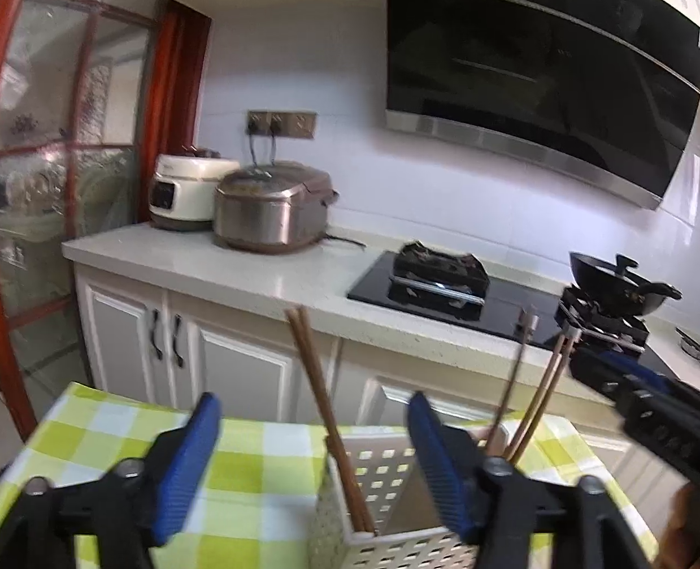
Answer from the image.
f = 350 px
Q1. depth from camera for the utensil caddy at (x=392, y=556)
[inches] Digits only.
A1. 6.3

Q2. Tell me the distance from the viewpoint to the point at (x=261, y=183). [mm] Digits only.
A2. 763

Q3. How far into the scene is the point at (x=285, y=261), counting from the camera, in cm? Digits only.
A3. 77.4

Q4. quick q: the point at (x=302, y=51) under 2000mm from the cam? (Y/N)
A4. Y

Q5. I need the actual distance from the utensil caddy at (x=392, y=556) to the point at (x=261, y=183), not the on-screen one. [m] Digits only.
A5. 0.756

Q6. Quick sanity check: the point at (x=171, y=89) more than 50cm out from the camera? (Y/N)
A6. Y

